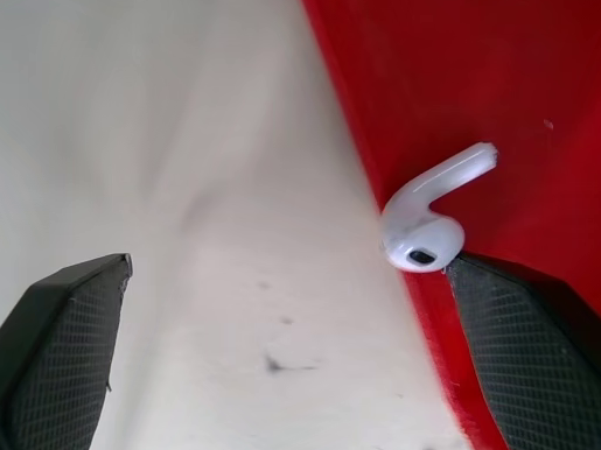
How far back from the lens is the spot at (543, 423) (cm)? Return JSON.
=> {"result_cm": 7.0}
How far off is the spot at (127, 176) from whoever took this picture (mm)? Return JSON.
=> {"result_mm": 135}
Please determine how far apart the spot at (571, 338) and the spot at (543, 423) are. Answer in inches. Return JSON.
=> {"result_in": 0.6}
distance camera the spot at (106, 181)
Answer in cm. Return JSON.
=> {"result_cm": 13.5}
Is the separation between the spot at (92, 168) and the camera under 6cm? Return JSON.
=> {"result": false}
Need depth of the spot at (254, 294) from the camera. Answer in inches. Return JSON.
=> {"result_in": 5.7}
